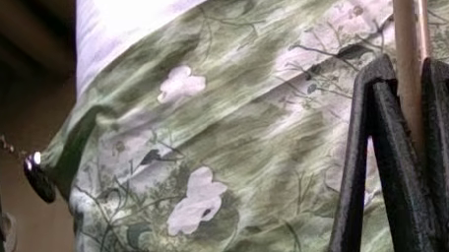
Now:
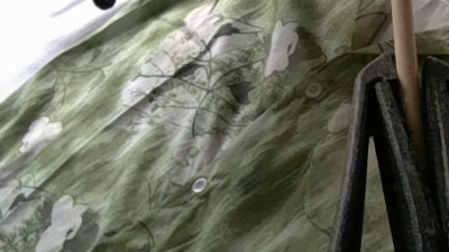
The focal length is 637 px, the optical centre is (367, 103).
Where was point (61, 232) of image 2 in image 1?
[197, 210]
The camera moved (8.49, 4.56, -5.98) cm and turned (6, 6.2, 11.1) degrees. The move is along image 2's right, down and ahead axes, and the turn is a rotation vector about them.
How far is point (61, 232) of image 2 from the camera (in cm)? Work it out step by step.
Match in image 1: (197, 210)
Lens distortion: small
Without the rotation = (197, 210) rotated by (-6, -6.2, -11.1) degrees = (148, 325)
Parallax in y = 325 - 232 = 93 px
Pixels from centre = 325 - 103 = 222 px
Depth = (focal length × move down - pixels from centre × move ahead) / parallax = (637 × 4.56 - 222 × (-5.98)) / 93 = (2904.72 - (-1327.56)) / 93 = 4232.28 / 93 = 45.5 cm
